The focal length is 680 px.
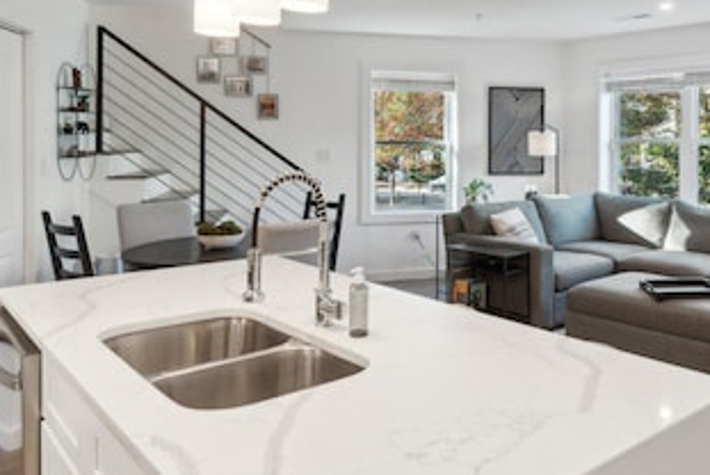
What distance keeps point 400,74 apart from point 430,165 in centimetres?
94

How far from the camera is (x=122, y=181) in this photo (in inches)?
219

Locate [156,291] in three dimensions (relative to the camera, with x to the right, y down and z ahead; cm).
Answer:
(-62, 16, 246)

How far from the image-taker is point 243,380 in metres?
1.92

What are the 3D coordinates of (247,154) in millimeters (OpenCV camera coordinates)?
(-894, -761, 6293)

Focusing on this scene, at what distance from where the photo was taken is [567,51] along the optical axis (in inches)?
261

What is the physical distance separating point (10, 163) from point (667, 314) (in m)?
3.78

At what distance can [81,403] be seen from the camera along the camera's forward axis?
1.67m

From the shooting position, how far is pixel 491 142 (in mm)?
6703

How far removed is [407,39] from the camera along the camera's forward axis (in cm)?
648

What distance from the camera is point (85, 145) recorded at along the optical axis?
5448 millimetres

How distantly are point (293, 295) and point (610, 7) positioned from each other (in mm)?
3779

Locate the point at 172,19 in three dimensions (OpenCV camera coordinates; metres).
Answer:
(-1.47, -1.83, 5.92)

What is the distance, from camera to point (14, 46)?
429cm

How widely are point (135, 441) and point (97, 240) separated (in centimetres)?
451

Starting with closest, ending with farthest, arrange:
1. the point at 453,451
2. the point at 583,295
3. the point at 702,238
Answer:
1. the point at 453,451
2. the point at 583,295
3. the point at 702,238

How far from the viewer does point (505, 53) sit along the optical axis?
6598mm

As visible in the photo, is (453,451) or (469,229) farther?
(469,229)

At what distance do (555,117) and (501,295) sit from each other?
2.57m

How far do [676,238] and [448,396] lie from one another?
4664mm

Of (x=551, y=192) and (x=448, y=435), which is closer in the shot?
(x=448, y=435)

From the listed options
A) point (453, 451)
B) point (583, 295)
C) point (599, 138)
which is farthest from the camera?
point (599, 138)

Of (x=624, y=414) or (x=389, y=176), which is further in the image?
(x=389, y=176)
